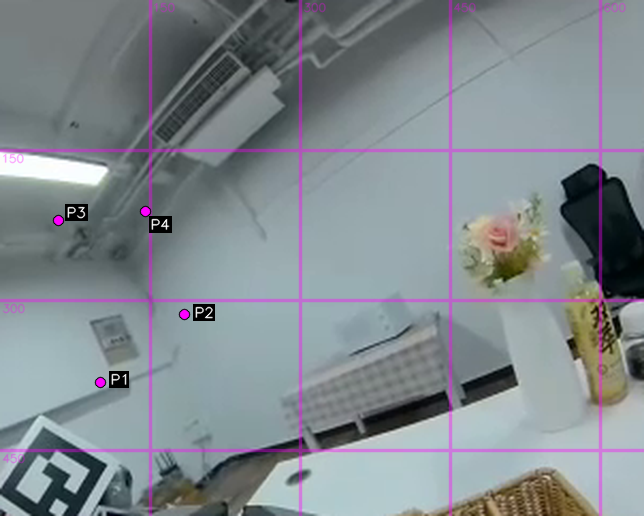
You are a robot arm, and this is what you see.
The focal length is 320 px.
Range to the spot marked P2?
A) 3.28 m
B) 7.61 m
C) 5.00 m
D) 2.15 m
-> A) 3.28 m
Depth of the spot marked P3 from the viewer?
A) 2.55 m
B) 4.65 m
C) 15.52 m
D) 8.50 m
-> A) 2.55 m
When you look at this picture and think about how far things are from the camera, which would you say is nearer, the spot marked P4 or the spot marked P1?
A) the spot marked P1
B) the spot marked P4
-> A) the spot marked P1
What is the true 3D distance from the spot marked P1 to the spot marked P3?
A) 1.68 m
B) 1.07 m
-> A) 1.68 m
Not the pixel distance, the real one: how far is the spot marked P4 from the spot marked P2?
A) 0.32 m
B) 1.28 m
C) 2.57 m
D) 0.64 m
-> B) 1.28 m
